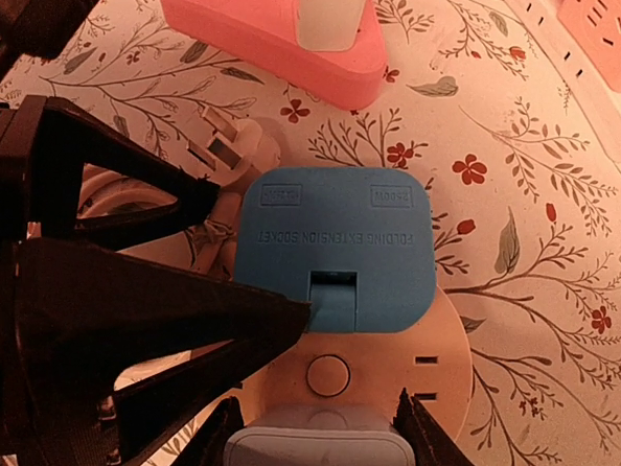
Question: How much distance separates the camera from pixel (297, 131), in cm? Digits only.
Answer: 17.3

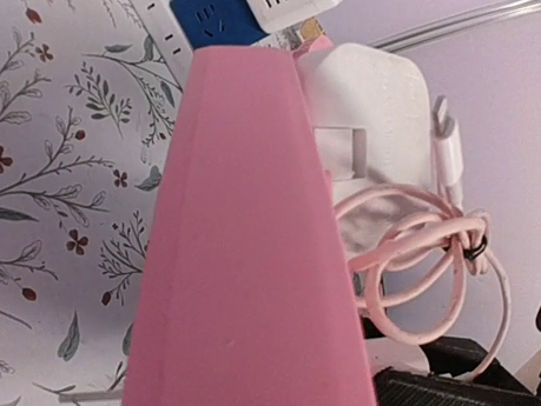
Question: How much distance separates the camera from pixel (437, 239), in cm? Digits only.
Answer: 11.6

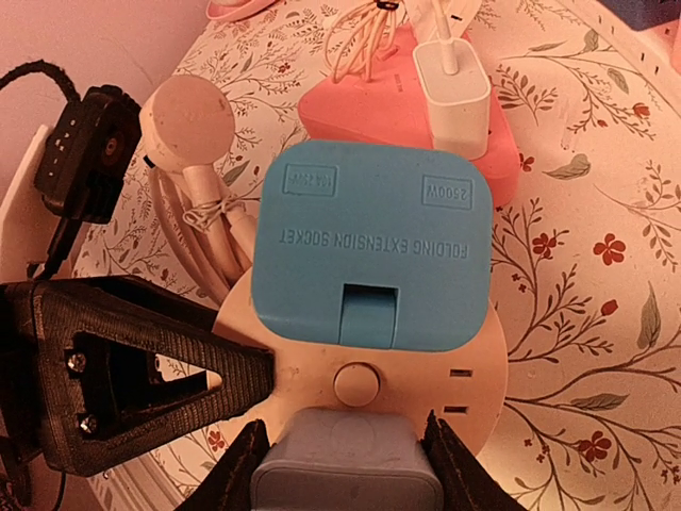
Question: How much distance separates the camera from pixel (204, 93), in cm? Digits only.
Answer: 11.9

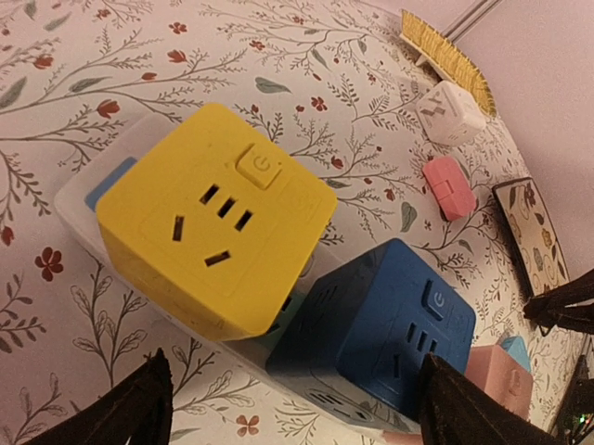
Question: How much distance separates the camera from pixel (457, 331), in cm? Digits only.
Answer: 10.9

